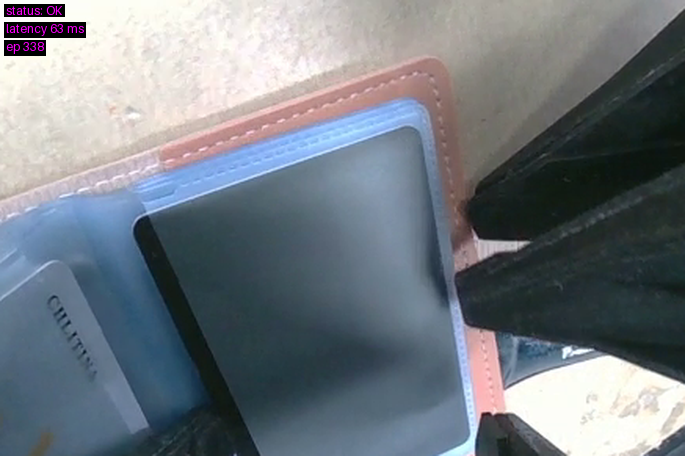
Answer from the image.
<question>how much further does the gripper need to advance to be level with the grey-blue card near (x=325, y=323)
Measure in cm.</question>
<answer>1.0 cm</answer>
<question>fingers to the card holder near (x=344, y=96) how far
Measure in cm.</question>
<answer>6.8 cm</answer>
